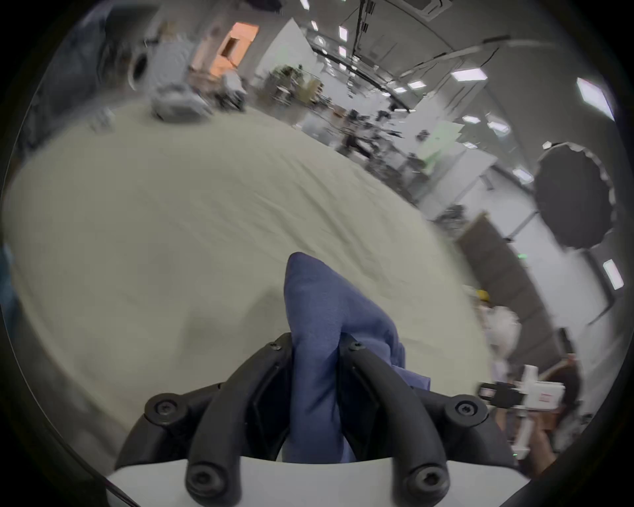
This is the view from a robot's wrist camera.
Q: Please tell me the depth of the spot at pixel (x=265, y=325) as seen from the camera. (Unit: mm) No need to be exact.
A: Approximately 207 mm
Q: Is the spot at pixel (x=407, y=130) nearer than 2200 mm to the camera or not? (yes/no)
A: No
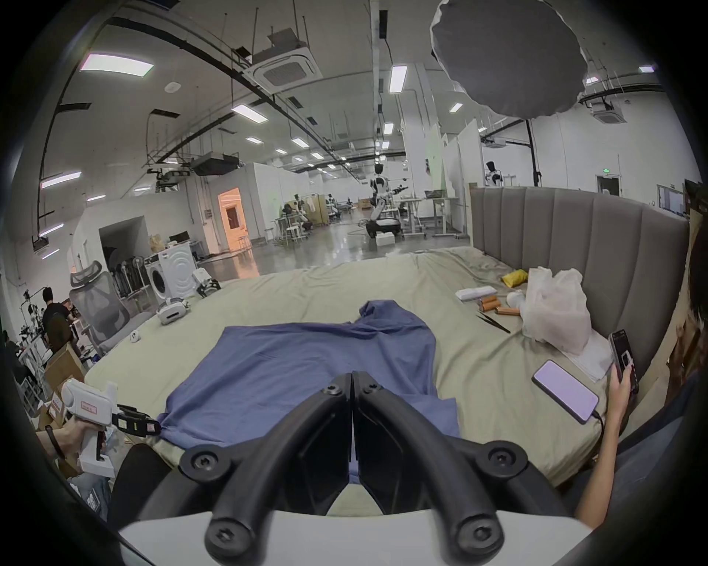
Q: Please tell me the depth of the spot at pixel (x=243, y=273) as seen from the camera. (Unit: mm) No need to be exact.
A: Approximately 3554 mm
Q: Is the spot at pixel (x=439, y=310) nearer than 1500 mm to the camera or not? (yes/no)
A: Yes
